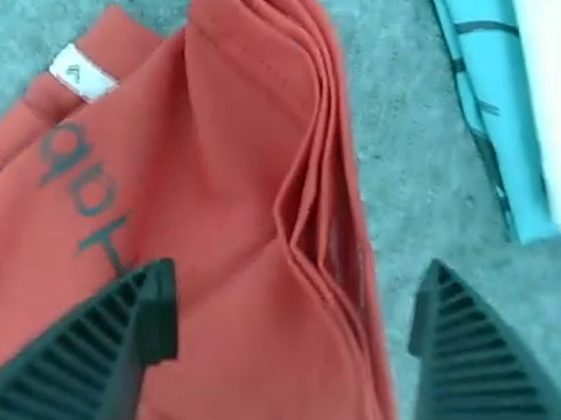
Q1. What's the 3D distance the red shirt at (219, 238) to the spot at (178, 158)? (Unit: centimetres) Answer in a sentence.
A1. I get 2.4 cm.

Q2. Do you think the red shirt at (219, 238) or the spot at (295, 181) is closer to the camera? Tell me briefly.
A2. Closer: the spot at (295, 181)

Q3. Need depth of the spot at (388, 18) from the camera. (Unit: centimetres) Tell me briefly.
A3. Close to 21.0 cm.

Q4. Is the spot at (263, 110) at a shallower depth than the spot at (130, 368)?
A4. nope

